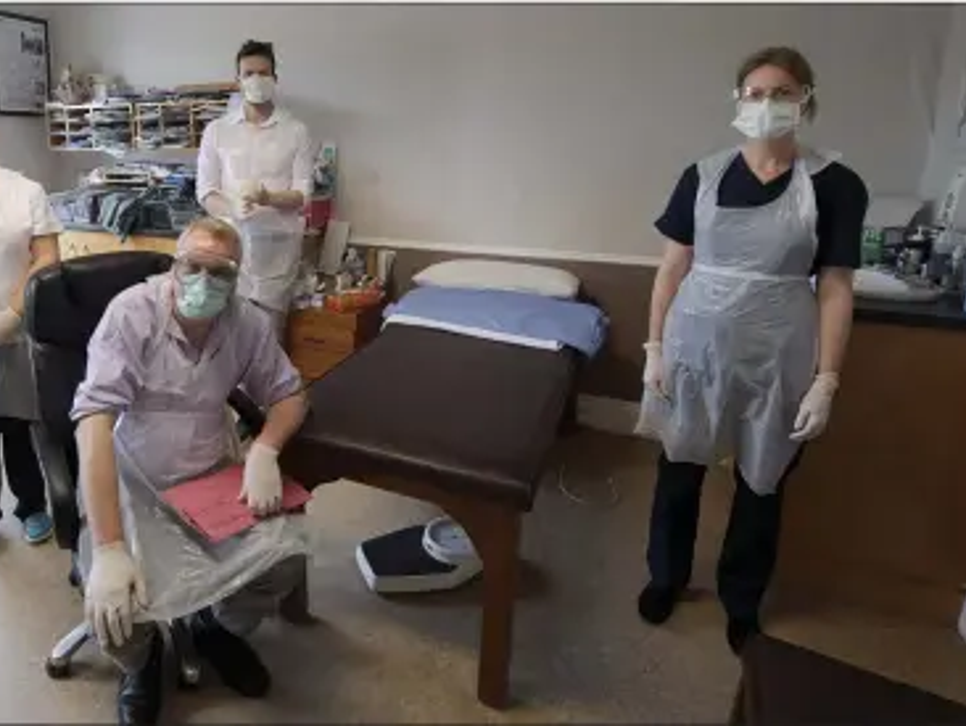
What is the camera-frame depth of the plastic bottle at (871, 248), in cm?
232.2
